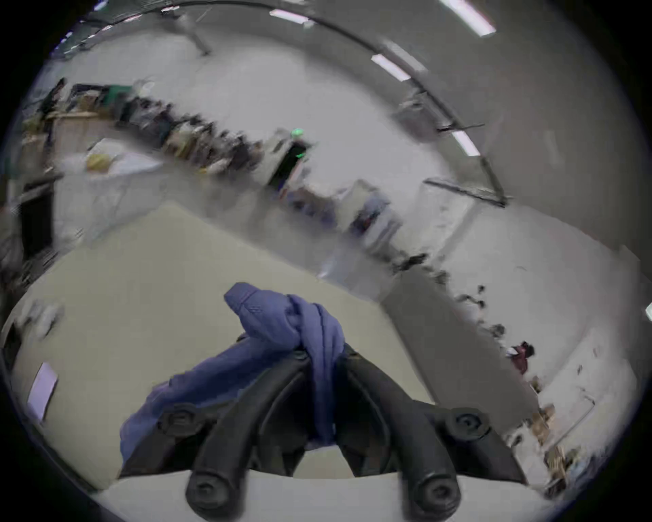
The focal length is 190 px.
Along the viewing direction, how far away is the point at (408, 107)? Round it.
I'd say 276 centimeters.

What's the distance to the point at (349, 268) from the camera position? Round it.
Approximately 428 centimeters.

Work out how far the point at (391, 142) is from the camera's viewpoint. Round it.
648 centimeters.

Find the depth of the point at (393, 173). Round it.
Around 711 centimeters.

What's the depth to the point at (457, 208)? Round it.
Close to 734 centimeters.

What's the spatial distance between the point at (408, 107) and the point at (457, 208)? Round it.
That's roughly 641 centimeters.

